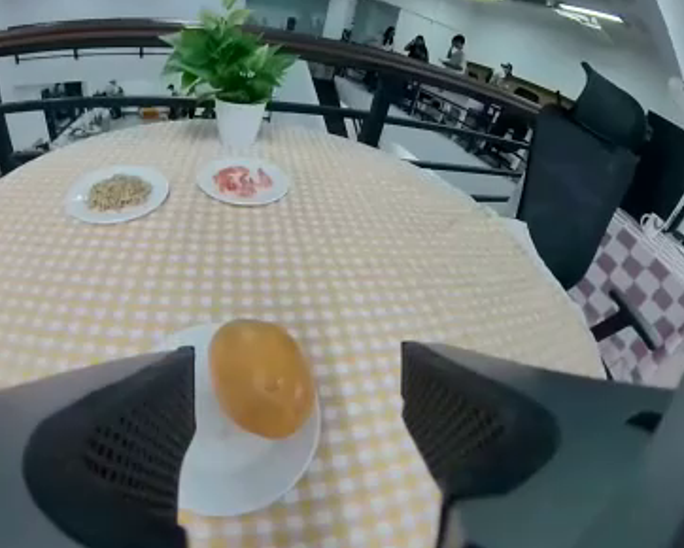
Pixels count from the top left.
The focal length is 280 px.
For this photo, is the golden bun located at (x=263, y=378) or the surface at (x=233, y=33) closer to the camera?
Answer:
golden bun located at (x=263, y=378)
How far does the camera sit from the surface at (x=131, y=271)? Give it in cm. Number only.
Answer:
26.6
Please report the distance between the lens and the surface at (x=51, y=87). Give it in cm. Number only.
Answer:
323.1
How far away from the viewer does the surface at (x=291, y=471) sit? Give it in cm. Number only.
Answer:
19.2
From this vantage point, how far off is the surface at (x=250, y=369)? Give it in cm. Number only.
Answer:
18.4
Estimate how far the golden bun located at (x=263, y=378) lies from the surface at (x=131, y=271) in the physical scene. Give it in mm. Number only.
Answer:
209
